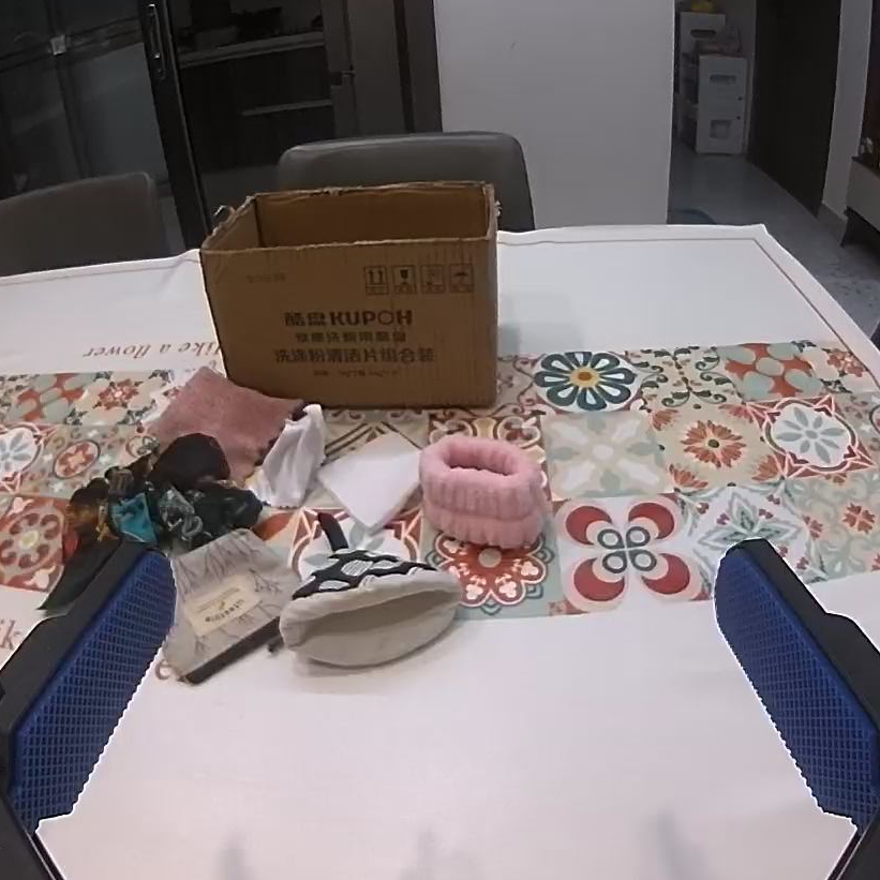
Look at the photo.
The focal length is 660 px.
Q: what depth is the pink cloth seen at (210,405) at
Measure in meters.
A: 0.526 meters
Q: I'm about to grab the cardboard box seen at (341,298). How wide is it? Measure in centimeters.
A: 23.0 centimeters
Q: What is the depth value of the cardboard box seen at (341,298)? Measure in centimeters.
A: 50.2 centimeters
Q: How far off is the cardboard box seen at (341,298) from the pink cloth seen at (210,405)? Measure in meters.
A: 0.146 meters
